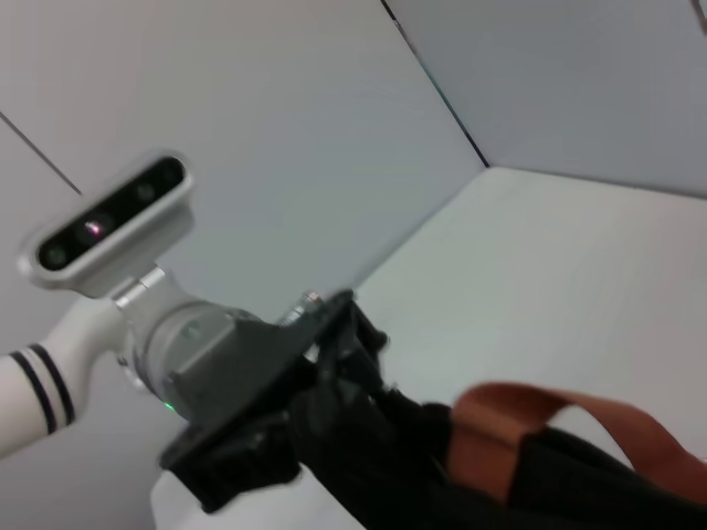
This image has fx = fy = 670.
Pixel x=14, y=27 — depth?
Options: 675 millimeters | 1003 millimeters
Answer:
675 millimeters
Which of pixel x=85, y=469 and pixel x=632, y=195 is the camera farther from?
Options: pixel x=85, y=469 | pixel x=632, y=195
Answer:
pixel x=85, y=469
In terms of distance from the camera, does pixel x=92, y=215 exceed pixel x=615, y=55?
Options: No | Yes
Answer:
No
Find the real distance, not the image one, between pixel x=21, y=59 and pixel x=92, y=215.
Options: 318 millimeters | 465 millimeters
Answer:
465 millimeters
Tell which is farther away: pixel x=21, y=59 or pixel x=620, y=379.
Options: pixel x=21, y=59 | pixel x=620, y=379
Answer:
pixel x=21, y=59
How far does pixel x=620, y=379 sit from pixel x=85, y=469?
Options: 1972 millimeters | 1122 millimeters | 363 millimeters | 639 millimeters
Answer:
639 millimeters
